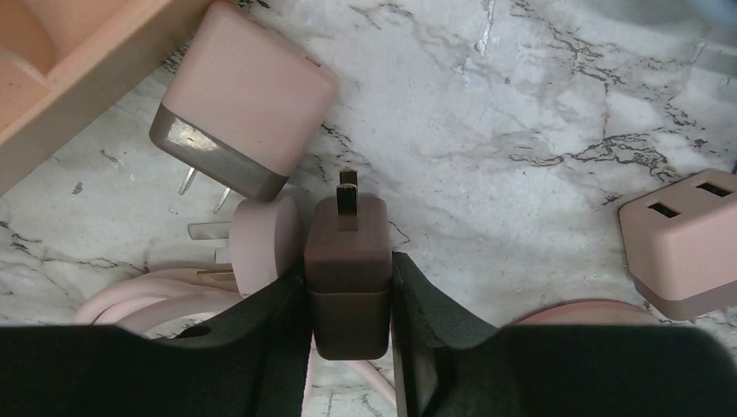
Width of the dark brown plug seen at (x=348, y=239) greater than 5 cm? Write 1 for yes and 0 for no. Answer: 0
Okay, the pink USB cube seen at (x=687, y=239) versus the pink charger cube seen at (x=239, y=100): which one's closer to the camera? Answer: the pink charger cube
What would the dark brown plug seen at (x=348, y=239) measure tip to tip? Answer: 6.1 cm
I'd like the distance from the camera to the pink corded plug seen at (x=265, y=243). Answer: 11.7 cm
